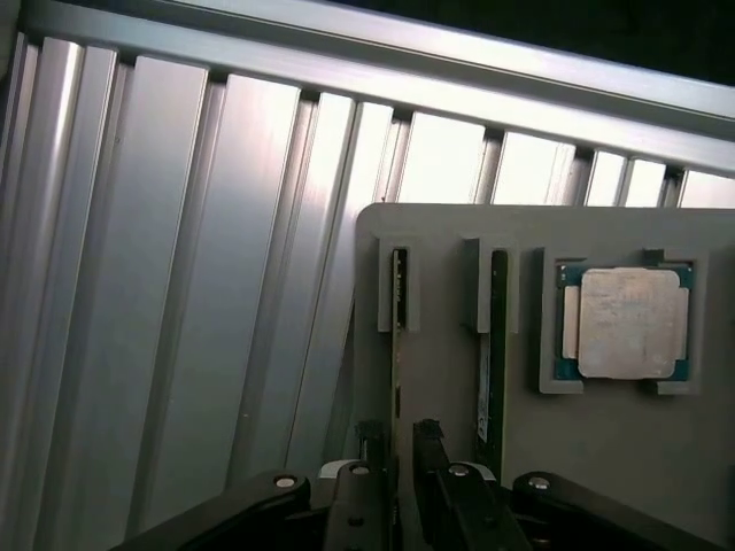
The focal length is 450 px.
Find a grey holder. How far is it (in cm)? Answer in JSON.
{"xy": [446, 373], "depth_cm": 18.7}
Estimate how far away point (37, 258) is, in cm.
19.3
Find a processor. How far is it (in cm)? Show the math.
Pixel: (629, 321)
Edge pixels: (563, 321), (687, 323)
Size in the image = √((687 − 563)² + (323 − 321)²) = 124 px
Actual size ≈ 4.9 cm
Depth = focal length × actual size / size in the image = 450 × 4.9 / 124 = 17.8 cm
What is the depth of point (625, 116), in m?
0.192
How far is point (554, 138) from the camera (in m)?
0.192
